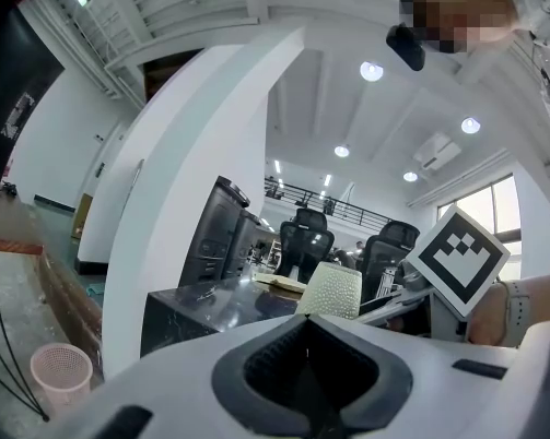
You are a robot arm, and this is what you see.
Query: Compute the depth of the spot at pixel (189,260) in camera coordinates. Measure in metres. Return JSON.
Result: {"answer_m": 1.01}
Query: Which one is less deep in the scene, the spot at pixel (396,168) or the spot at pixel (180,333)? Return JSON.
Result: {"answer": "spot at pixel (180,333)"}
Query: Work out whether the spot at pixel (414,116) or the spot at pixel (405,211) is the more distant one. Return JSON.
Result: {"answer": "spot at pixel (405,211)"}
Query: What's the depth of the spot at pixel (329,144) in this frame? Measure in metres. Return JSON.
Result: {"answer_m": 5.80}
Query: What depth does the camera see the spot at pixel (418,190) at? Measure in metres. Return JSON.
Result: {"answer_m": 5.16}
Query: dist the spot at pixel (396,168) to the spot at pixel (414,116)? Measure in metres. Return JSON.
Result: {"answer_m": 2.22}
